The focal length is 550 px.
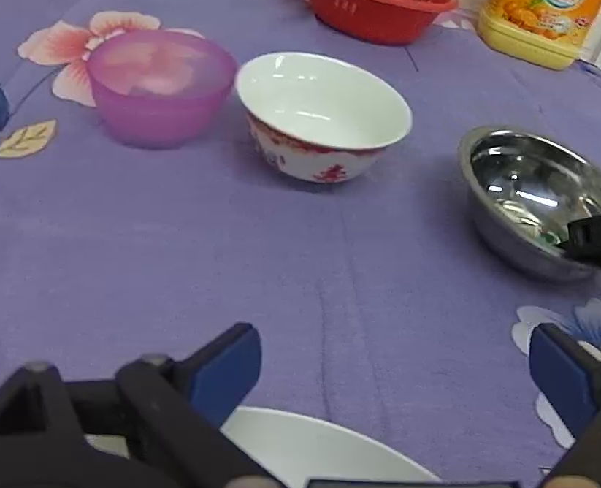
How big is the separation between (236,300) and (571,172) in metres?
0.264

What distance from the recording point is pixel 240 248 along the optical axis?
0.976 ft

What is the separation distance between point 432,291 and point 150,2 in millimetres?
413

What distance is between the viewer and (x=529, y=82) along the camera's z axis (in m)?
0.587

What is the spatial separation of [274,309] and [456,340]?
0.098 metres

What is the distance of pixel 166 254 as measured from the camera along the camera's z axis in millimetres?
282

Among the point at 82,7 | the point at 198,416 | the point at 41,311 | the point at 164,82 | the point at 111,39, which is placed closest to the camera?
the point at 198,416

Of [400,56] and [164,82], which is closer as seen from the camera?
[164,82]

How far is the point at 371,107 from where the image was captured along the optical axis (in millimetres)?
368

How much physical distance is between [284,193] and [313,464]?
193 millimetres

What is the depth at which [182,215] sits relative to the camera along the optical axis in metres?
0.305

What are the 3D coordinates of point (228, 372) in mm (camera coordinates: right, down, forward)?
(-18, 30, 126)

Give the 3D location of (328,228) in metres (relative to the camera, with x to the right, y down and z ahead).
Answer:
(0.017, -0.009, 0.325)

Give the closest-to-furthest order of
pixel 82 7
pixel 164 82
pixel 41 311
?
pixel 41 311 < pixel 164 82 < pixel 82 7

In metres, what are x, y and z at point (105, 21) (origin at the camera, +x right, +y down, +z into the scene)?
(-0.189, -0.197, 0.453)

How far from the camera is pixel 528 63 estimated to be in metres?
0.643

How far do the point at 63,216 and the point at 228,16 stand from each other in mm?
324

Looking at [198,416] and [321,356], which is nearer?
[198,416]

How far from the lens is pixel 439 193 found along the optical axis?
1.232ft

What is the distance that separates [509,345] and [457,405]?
58 millimetres

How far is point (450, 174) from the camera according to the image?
1.306ft

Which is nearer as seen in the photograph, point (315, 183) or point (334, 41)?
point (315, 183)

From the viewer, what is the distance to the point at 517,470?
227 mm
